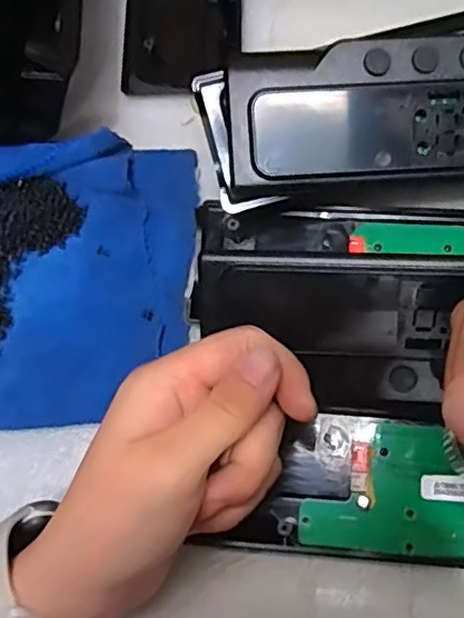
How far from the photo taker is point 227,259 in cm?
27.1

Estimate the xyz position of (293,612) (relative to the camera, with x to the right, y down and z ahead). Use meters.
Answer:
(0.027, 0.132, 0.275)

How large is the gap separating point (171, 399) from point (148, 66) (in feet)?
0.647

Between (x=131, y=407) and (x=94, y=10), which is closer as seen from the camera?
(x=131, y=407)

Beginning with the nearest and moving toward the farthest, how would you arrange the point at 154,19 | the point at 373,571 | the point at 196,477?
1. the point at 196,477
2. the point at 373,571
3. the point at 154,19

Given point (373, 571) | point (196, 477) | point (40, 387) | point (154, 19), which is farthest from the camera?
point (154, 19)

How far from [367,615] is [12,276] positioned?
0.768 ft

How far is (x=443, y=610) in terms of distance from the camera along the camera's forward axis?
26.3 cm

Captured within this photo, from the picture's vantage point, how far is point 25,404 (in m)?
0.309

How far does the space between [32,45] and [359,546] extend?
0.274 meters

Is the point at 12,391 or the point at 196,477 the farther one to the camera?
the point at 12,391

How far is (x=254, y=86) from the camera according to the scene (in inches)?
10.98

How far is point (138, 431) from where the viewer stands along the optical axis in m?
0.226

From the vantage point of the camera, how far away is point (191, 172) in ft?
1.097

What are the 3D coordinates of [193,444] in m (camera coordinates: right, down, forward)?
(-0.013, 0.046, 0.218)

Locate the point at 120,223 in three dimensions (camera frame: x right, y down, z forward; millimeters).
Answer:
(-56, -44, 328)

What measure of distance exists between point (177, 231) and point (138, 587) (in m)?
0.166

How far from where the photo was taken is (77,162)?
0.332 meters

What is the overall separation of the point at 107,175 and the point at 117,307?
70 millimetres

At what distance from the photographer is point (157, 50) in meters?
0.344

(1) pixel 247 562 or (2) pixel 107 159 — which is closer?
(1) pixel 247 562

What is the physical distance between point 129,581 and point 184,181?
19.3cm

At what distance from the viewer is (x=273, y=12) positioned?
0.359 m
